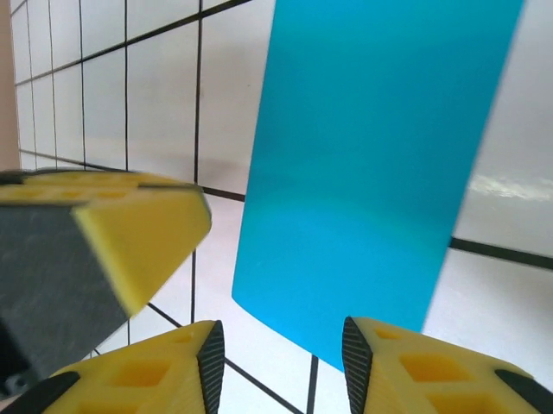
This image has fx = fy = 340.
Prompt: distance camera the spot at pixel [270, 195]
Response: 16.9 cm

Prompt: Given the spot at pixel [286, 350] and the paper @ [371, 164], return the one closer to the camera.
Response: the paper @ [371, 164]

Prompt: Estimate the distance between the camera and the spot at pixel [219, 27].
Response: 18.4 cm

Prompt: Which is nearer to us in this shot, the spot at pixel [454, 180] or the spot at pixel [487, 385]?
Response: the spot at pixel [487, 385]

Prompt: Which one is deeper in the image, the spot at pixel [55, 316] or the spot at pixel [318, 65]?
Response: the spot at pixel [318, 65]

